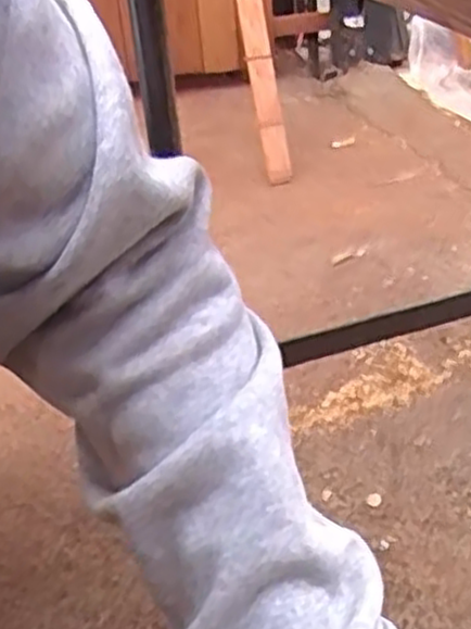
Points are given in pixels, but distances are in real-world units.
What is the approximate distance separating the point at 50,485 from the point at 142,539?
13.55 inches

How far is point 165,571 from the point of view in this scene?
36.1 centimetres

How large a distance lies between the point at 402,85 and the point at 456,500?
950mm

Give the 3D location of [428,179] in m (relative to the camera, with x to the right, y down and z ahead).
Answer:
(0.261, -0.183, 1.105)

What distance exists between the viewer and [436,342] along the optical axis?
2.531ft

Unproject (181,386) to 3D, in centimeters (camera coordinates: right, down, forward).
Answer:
(-2.2, 3.0, 35.1)

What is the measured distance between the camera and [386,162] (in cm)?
117.5

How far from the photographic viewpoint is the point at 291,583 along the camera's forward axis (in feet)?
1.126

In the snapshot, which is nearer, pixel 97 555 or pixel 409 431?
pixel 97 555

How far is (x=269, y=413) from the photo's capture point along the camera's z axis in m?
0.355

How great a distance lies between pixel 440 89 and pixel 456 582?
1.088 metres

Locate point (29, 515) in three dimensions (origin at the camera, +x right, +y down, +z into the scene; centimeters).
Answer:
(-15.6, 15.3, 65.8)

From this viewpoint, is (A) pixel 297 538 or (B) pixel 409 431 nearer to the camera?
(A) pixel 297 538

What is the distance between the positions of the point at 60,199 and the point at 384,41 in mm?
1257

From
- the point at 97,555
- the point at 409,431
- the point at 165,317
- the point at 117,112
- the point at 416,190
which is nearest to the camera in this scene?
the point at 117,112

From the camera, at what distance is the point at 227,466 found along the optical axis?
33.9 centimetres

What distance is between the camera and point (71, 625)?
1.869 ft

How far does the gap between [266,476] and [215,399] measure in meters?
0.040

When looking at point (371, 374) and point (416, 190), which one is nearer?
point (371, 374)

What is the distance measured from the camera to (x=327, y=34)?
1520mm

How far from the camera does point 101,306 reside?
0.347m

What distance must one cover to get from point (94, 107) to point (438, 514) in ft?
1.361

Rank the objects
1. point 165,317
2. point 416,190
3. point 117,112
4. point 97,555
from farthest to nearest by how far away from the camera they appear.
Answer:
1. point 416,190
2. point 97,555
3. point 165,317
4. point 117,112
